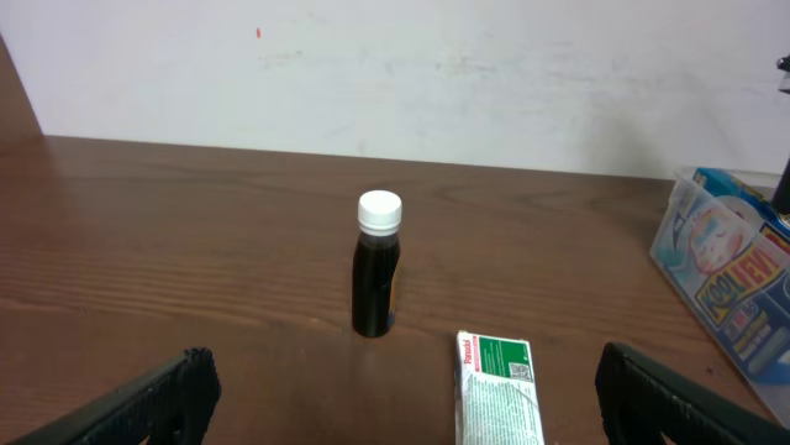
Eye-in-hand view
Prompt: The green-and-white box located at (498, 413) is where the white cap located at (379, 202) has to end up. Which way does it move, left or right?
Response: right

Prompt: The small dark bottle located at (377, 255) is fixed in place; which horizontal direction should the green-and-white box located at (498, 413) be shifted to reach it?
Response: left

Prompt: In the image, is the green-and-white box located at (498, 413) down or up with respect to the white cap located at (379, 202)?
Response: down

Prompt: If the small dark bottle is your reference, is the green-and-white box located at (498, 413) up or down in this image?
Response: down

